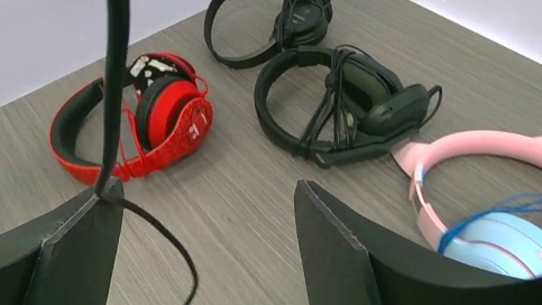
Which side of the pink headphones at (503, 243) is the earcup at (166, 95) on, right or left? left
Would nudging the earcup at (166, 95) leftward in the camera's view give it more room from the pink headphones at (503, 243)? yes
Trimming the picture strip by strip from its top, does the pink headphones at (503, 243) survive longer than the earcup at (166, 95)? yes
